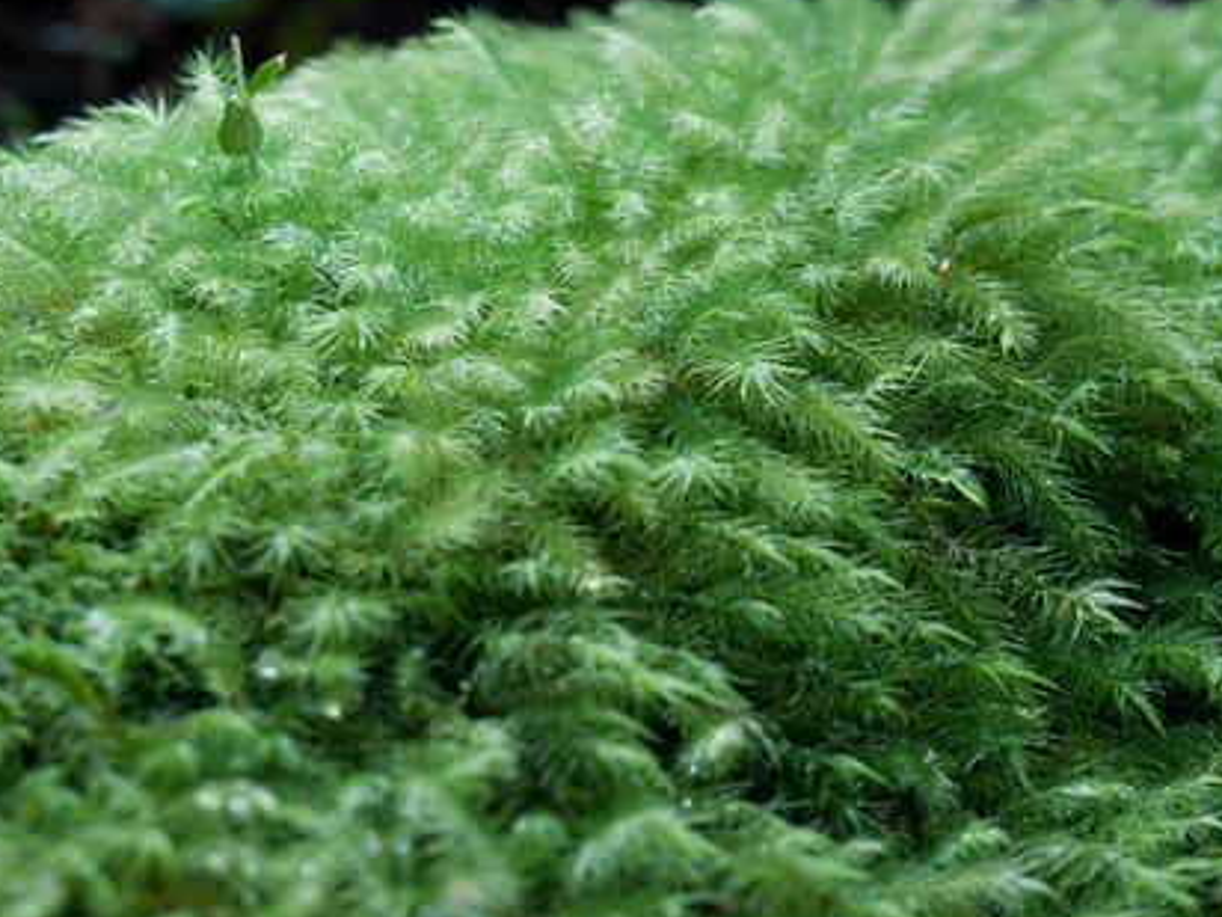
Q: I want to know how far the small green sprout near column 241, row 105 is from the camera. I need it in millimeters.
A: About 337mm.
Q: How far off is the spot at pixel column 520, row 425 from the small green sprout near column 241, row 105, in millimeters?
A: About 86mm.
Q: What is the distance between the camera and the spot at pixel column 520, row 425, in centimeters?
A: About 30.3cm.
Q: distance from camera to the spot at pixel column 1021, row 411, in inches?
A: About 13.0in.
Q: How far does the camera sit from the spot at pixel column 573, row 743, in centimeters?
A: About 26.9cm.
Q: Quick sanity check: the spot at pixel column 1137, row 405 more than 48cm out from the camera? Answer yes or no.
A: No.
